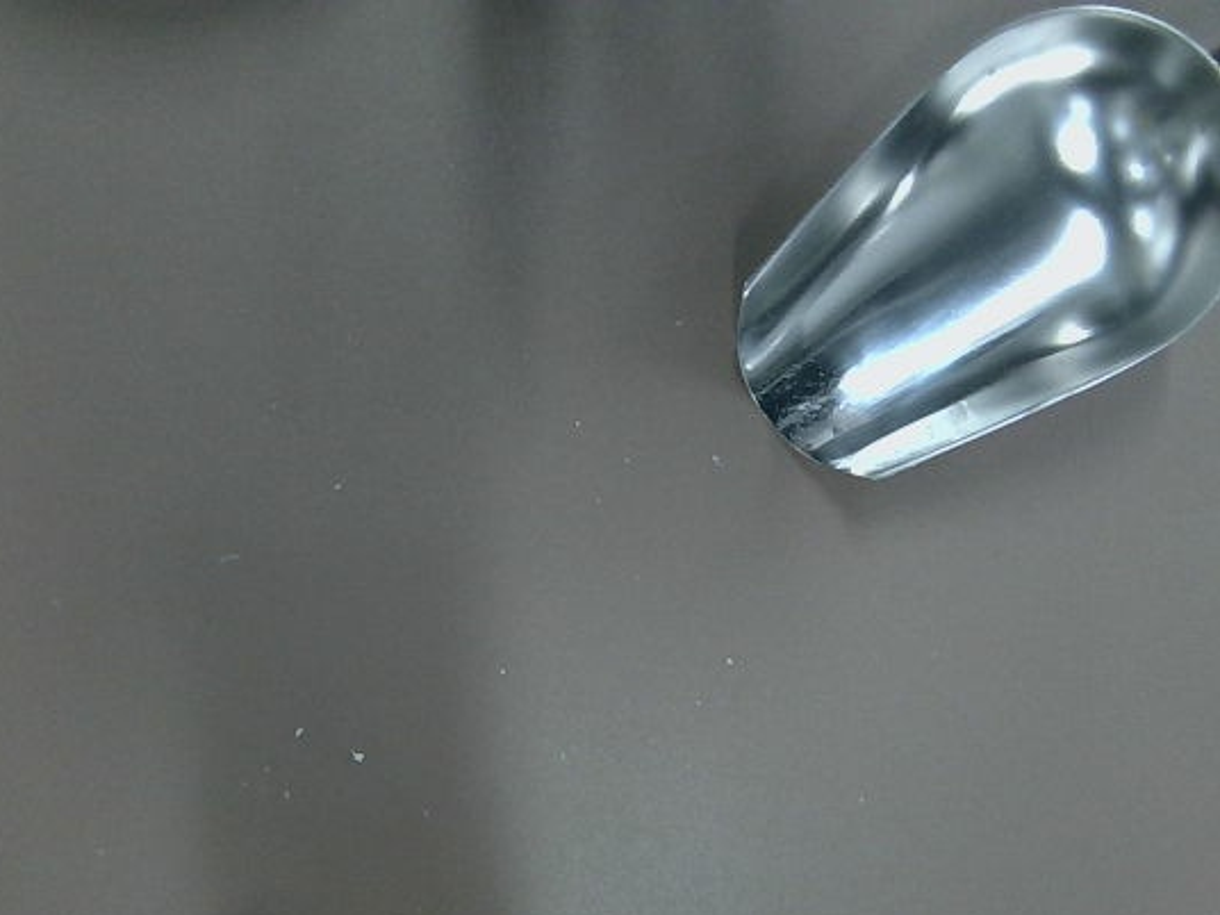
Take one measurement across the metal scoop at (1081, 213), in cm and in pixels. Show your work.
Physical span ≈ 10.0 cm
Edge pixels: (948, 72), (1190, 329)
Span in the image = √((1190 - 948)² + (329 - 72)²) = 353 px
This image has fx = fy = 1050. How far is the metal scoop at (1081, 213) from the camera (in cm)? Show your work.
Depth = focal length · physical span / span in the image = 1050 · 10.0 / 353 = 29.7 cm
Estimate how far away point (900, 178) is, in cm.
30.6
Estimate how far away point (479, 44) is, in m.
0.315
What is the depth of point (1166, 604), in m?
0.340
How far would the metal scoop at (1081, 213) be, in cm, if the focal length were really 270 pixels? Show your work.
Depth = focal length · physical span / span in the image = 270 · 10.0 / 353 = 7.6 cm
